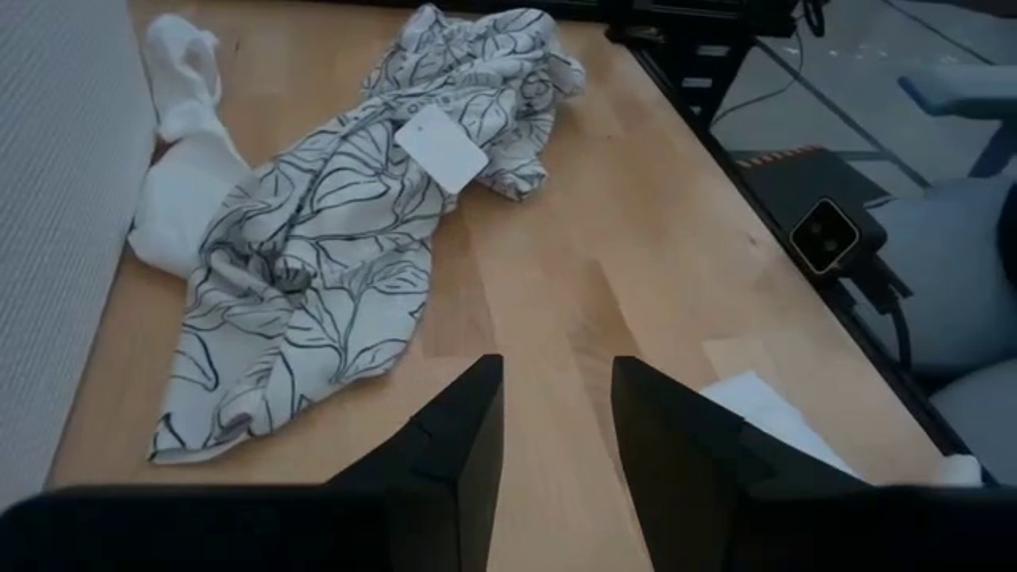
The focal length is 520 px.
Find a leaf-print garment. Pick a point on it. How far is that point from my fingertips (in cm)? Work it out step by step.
Where the fingertips would meet: at (560, 381), depth ≈ 11.0 cm
Leaf-print garment: at (358, 215), depth ≈ 28.4 cm
Forward = object depth - fingertip depth = 28.4 - 11.0 = 17.4 cm
Right of the fingertips ≈ -9.5 cm
Down from the fingertips ≈ -6.1 cm
Total distance = √(forward² + right² + down²) = √(17.4² + (-9.5)² + (-6.1)²) = 20.7 cm
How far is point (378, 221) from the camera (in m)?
0.293
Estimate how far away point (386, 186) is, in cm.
29.5
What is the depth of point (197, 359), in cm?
25.5
